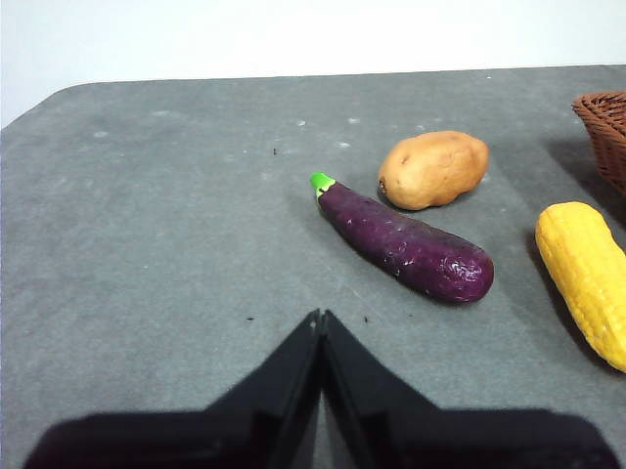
(1) Can you confirm the jaws are lined up with the eggplant to within 2 in?
Solution: No
(2) What is the fingertip distance to the wicker basket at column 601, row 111?
Solution: Approximately 14.3 in
(3) How much left-right adjustment before the fingers are lined up with the potato?
Solution: Right by 3.4 in
(4) In the direction the gripper is pointing, how far off is the eggplant?
Solution: Approximately 5.2 in
(5) Given the gripper's current pointing direction, how far ahead of the fingertips is the bumpy yellow cob?
Solution: Approximately 5.1 in
(6) Along the approach vector, what's the offset from the TCP to the potato?
Solution: Approximately 9.1 in
(7) Horizontal alignment with the bumpy yellow cob requires moving which way, left or right?
Solution: Right
